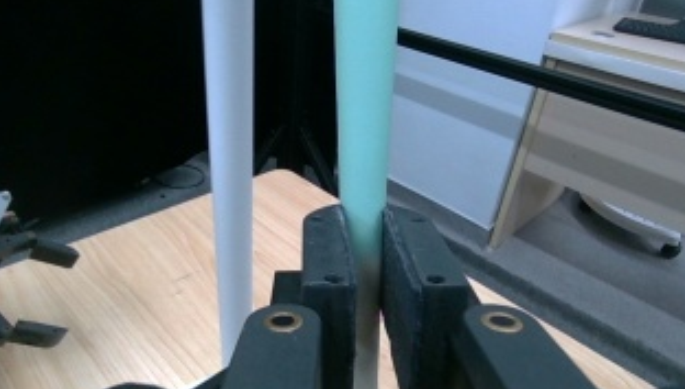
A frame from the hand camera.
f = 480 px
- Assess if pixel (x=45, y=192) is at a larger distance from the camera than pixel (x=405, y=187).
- No.
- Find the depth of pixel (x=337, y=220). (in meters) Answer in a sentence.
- Pixel (x=337, y=220) has a depth from the camera of 0.10 m.
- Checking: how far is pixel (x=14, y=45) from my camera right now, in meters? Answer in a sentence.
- Measured from the camera, pixel (x=14, y=45) is 1.26 m away.
